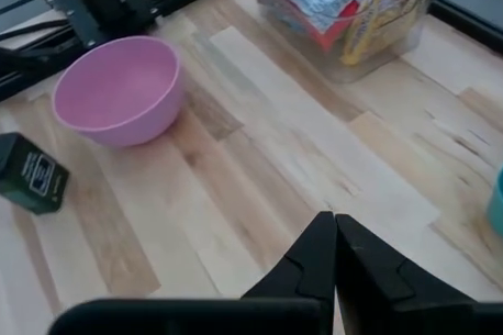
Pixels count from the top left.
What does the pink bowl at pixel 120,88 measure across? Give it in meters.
0.148 m
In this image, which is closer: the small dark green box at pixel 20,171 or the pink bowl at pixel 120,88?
the small dark green box
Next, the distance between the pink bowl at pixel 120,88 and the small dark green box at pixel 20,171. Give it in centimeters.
15.8 cm
